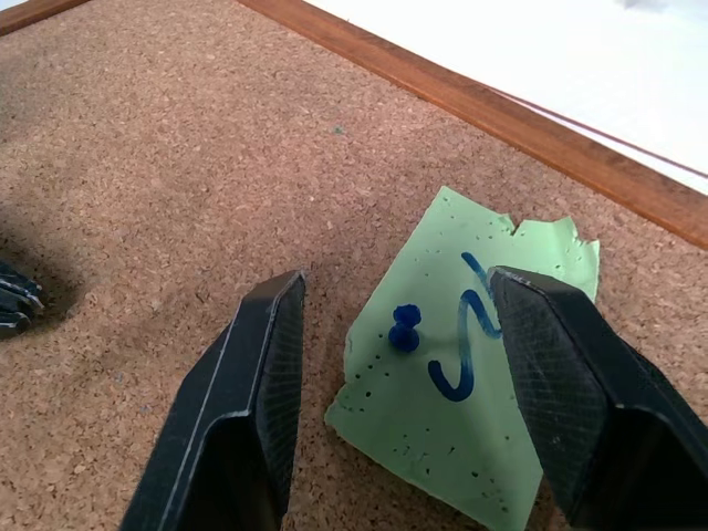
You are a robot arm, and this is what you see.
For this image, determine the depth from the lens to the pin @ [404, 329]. 107 millimetres
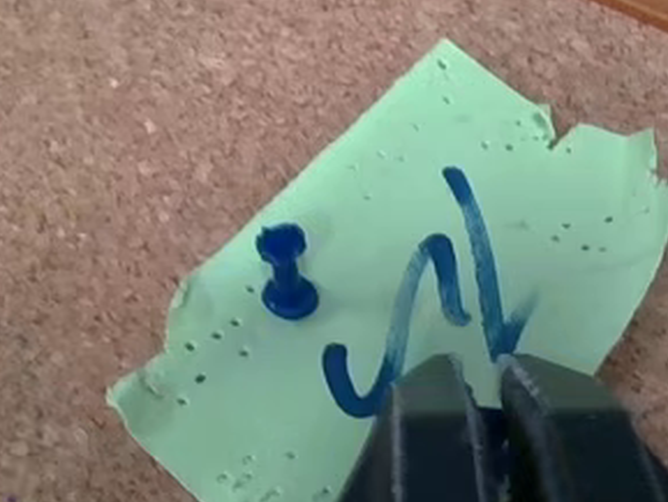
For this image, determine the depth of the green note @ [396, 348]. 118 millimetres
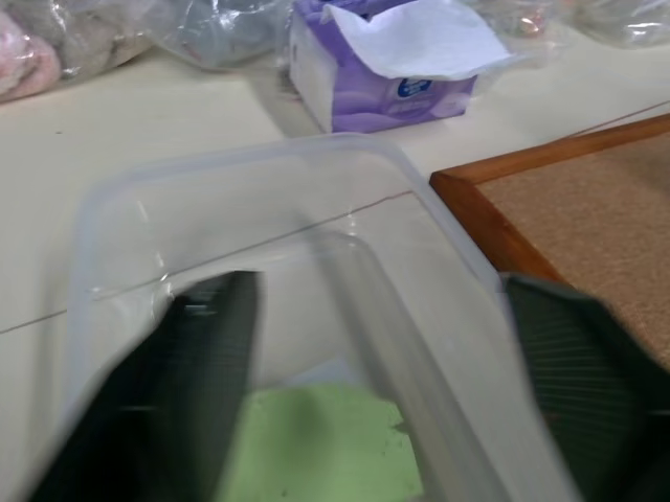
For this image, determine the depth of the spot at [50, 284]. 196 millimetres
